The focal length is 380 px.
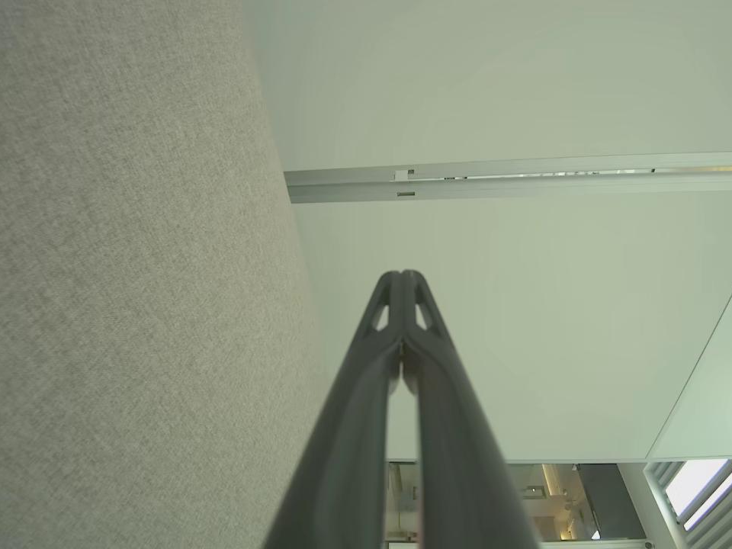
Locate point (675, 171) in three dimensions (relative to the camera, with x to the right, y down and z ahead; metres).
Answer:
(0.539, -0.180, 0.594)

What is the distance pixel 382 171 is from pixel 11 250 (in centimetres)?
60.2

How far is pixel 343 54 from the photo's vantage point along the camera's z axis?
0.590 m

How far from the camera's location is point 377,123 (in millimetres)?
642

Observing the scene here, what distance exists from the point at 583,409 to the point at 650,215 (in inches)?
21.96

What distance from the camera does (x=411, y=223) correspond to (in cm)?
73.8

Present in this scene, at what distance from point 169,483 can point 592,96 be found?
0.708 meters

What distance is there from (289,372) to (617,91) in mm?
634

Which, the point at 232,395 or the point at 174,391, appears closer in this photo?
the point at 174,391

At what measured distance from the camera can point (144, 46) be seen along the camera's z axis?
0.193 meters

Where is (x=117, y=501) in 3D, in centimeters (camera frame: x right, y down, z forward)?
(-11.8, 10.9, 18.1)

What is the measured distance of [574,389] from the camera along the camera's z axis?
912mm

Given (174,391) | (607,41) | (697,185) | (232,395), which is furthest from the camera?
(697,185)

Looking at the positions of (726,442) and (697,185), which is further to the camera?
(726,442)

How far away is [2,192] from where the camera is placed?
0.432ft

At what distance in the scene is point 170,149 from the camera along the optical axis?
213 millimetres

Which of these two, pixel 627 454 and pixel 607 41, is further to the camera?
pixel 627 454

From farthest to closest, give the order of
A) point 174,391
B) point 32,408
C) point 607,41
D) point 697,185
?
point 697,185, point 607,41, point 174,391, point 32,408

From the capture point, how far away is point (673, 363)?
2.689ft

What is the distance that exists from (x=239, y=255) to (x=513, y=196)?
551mm

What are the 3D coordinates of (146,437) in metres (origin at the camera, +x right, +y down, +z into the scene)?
(-0.114, 0.085, 0.198)

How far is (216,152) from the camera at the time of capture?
10.12 inches

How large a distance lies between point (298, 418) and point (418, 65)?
0.546 meters
